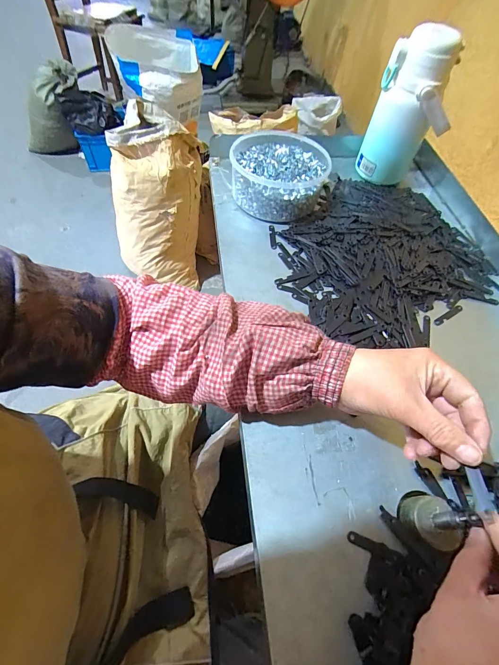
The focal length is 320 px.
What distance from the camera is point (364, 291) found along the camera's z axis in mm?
405

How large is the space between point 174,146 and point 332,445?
1.09m

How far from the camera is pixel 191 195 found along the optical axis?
46.84 inches

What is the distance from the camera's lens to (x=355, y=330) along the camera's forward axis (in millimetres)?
370

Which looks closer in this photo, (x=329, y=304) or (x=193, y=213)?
(x=329, y=304)

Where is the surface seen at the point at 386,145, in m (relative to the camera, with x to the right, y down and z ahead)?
(0.232, -0.318, 0.538)

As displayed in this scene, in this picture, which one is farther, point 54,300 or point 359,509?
point 359,509

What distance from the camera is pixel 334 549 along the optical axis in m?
0.26

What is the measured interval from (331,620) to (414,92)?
62.8 centimetres

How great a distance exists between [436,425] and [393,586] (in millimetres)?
127

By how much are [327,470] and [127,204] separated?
44.10 inches

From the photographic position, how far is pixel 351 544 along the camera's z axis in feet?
0.87

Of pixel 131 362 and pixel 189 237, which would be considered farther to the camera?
pixel 189 237

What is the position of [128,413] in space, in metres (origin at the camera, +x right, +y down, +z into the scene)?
(-0.201, 0.134, 0.526)

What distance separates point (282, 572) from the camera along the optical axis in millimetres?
253

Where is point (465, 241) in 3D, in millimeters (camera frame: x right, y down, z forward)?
(338, -143, 495)

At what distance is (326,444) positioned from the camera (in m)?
0.31

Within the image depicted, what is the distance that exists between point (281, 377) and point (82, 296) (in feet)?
0.58

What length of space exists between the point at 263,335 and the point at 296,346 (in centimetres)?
2.9

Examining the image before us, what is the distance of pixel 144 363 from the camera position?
0.955 feet

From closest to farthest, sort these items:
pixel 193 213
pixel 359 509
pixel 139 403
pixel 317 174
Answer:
pixel 359 509
pixel 317 174
pixel 139 403
pixel 193 213

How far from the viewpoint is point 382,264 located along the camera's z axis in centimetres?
43.2

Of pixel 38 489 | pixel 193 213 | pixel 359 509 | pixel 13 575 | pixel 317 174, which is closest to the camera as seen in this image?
pixel 13 575
